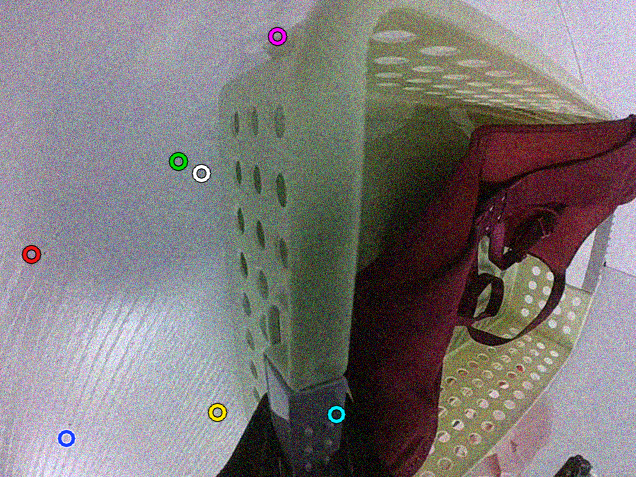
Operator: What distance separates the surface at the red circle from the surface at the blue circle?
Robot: roughly 9.3 centimetres
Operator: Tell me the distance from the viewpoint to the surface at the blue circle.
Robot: 11.1 centimetres.
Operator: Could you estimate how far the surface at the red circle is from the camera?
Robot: About 9.3 centimetres.
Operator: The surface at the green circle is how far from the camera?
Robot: About 11.4 centimetres from the camera.
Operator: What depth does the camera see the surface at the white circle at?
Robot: Estimated at 12.0 centimetres.
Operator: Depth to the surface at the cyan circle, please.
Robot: Depth: 6.3 centimetres.
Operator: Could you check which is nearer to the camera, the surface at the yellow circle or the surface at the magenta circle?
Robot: The closer one is the surface at the magenta circle.
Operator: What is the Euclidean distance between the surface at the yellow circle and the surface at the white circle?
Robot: Just about 11.7 centimetres.
